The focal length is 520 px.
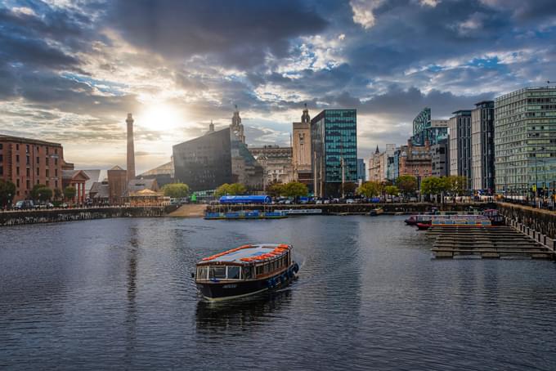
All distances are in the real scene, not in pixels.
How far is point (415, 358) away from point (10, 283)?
165 feet

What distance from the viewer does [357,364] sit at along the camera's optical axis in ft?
112

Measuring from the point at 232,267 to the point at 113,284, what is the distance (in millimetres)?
18592

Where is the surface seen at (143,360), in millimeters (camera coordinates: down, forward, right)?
(12115, 35594, -9291)

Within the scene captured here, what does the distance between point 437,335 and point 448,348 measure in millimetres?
2722

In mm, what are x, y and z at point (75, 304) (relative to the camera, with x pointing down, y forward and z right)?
(11811, 51156, -20090)

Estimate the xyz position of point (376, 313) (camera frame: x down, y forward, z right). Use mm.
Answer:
(11392, 45875, 8772)

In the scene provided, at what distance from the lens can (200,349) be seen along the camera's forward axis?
37750 mm

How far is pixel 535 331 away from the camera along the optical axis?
39.8 m

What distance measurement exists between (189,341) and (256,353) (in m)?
5.99

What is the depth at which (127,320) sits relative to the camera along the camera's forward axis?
44.9m

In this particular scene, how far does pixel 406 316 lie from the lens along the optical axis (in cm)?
4441

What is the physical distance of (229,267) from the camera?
5059 cm

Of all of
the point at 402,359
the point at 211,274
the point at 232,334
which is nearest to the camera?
the point at 402,359

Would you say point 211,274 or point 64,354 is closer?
point 64,354

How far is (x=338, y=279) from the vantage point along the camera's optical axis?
62.3 m

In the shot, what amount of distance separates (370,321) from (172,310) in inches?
724

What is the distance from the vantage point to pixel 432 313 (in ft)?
148

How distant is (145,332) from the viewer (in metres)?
41.6

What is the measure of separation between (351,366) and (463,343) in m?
9.43

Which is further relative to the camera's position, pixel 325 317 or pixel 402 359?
pixel 325 317

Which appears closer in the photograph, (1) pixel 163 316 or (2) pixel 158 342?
(2) pixel 158 342

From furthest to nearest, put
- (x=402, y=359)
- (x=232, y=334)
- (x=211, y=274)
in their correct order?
(x=211, y=274)
(x=232, y=334)
(x=402, y=359)
